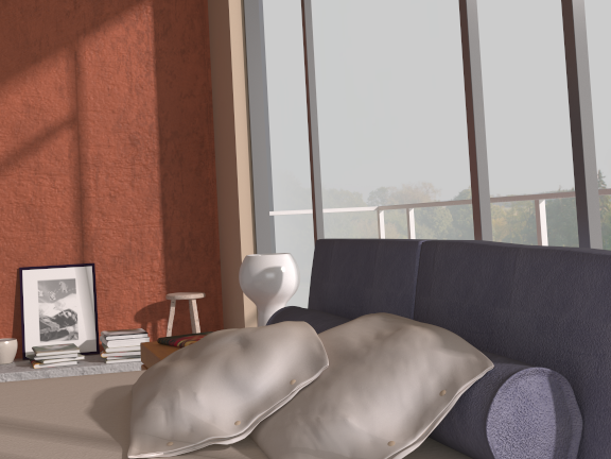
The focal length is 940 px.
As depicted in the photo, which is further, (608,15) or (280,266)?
(608,15)

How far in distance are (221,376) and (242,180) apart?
3.53m

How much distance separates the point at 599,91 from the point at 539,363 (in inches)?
799

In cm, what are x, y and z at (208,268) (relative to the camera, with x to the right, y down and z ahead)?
(-62, 25, 604)

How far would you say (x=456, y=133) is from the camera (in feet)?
72.6

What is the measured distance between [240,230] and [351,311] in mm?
2779

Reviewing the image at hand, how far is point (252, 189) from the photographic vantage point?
18.1ft

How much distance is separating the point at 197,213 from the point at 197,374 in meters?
3.99

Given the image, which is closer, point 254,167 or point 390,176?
point 254,167

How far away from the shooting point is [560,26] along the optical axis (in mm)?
21200

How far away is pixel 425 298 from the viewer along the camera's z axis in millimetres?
2324

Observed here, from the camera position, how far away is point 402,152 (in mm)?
22621

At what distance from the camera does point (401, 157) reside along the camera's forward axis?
891 inches

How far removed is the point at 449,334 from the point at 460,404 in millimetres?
181

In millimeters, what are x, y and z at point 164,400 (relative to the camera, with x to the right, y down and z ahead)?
(-305, 368, 2050)

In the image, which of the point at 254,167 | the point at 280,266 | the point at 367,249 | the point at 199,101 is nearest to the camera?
the point at 367,249

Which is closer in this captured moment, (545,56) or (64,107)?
(64,107)

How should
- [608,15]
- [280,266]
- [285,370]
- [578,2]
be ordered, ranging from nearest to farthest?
[285,370]
[578,2]
[280,266]
[608,15]

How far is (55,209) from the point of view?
574 centimetres

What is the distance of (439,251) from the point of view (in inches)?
90.1

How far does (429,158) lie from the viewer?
22.4 m

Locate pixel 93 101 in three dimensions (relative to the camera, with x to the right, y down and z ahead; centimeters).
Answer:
(-133, -80, 582)

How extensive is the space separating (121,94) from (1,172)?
35.2 inches
